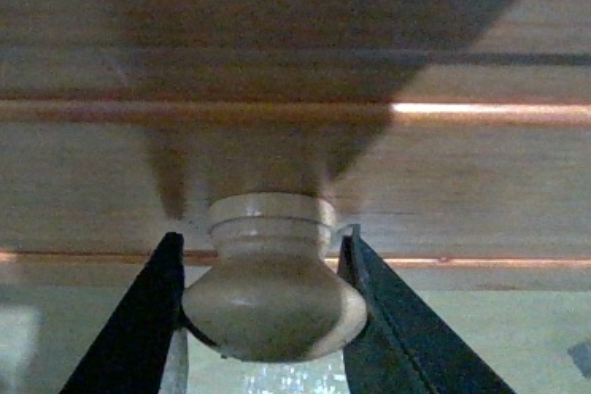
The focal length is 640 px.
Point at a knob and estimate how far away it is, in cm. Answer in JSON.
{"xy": [270, 301], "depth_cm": 7.7}
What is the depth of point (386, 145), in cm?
7.4
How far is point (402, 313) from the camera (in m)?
0.079
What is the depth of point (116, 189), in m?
0.091
